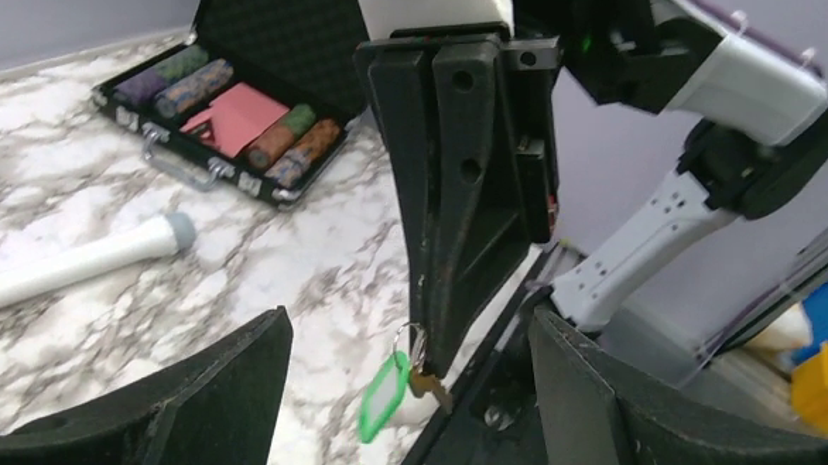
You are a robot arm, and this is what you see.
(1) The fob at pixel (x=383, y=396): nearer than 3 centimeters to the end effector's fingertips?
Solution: Nope
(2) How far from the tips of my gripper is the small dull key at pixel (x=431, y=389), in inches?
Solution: 3.2
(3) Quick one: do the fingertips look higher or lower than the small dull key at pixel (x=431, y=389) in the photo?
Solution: Higher
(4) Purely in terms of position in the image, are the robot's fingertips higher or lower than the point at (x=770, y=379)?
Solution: Higher
